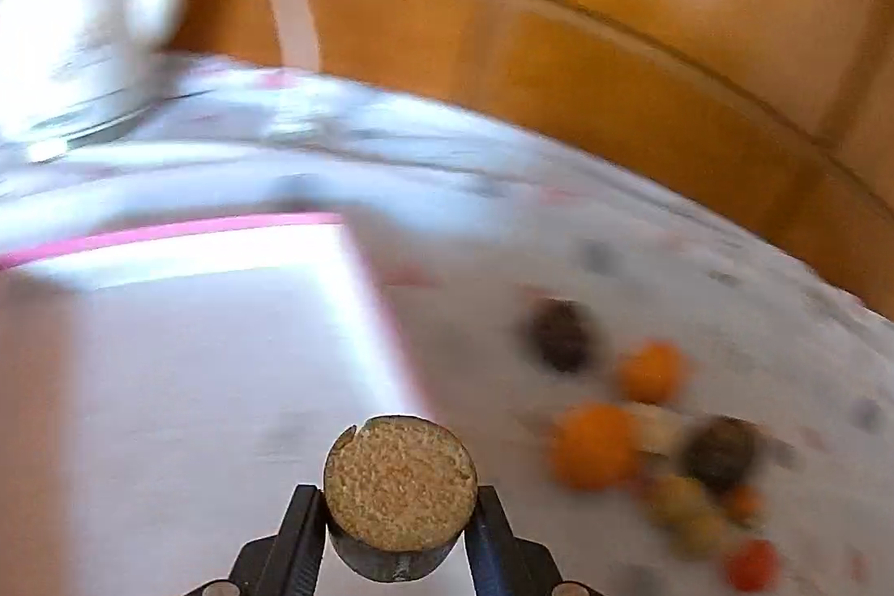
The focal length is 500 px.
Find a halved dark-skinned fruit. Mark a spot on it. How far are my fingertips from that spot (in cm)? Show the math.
Where the fingertips would meet: at (391, 498), depth ≈ 13.1 cm
Halved dark-skinned fruit: at (400, 492), depth ≈ 11.1 cm
Ahead = object depth - fingertip depth = 11.1 - 13.1 = -2.0 cm
Right of the fingertips ≈ 0.2 cm
Down from the fingertips ≈ -0.6 cm
Straight-line distance = sqrt(ahead^2 + right^2 + down^2) = sqrt((-2.0)^2 + 0.2^2 + (-0.6)^2) = 2.1 cm
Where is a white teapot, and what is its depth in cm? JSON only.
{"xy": [72, 38], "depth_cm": 25.0}
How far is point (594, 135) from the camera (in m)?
0.418
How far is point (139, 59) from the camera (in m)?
0.314
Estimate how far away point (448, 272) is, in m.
0.301
